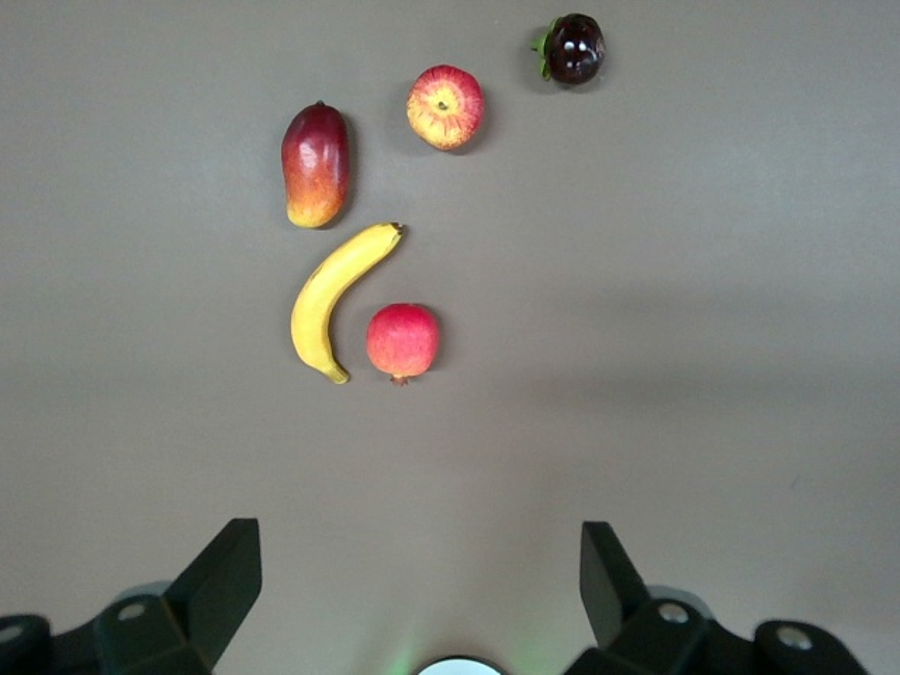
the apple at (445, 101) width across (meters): 0.07
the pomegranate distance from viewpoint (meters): 0.55
